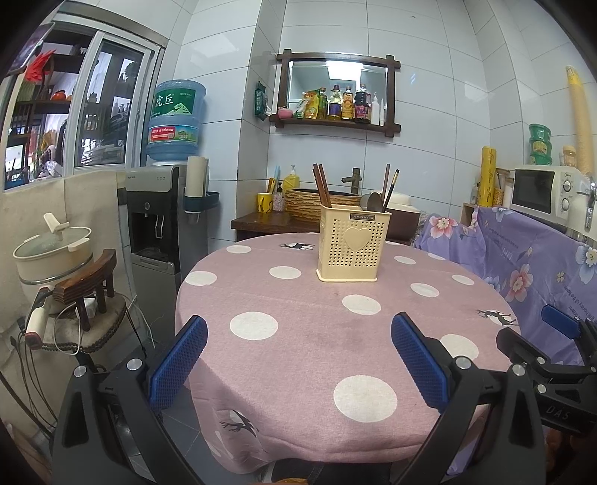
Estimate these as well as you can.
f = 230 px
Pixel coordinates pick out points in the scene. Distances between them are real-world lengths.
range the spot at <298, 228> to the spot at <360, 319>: 64.6 centimetres
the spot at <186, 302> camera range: 35.4 centimetres
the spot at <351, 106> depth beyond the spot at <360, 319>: 73.3 centimetres
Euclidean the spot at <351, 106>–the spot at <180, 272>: 123.7 centimetres
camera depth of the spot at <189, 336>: 8.7 centimetres
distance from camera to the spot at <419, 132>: 111.7 centimetres
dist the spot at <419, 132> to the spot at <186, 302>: 144.6 centimetres
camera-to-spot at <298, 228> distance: 95.5 centimetres
